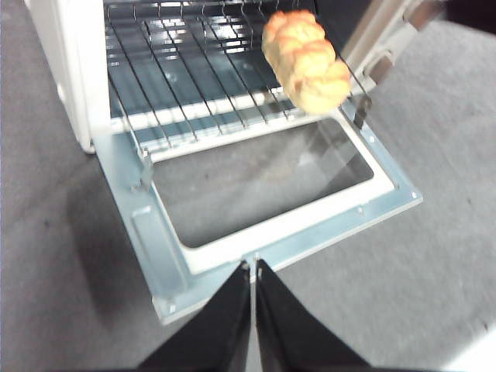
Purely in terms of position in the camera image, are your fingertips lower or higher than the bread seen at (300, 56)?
lower
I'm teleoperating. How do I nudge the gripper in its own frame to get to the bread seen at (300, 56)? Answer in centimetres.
right by 4.1 centimetres / up by 7.1 centimetres / forward by 22.0 centimetres
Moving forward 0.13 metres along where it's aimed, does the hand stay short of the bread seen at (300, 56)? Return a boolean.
true
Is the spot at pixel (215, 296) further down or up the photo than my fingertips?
down
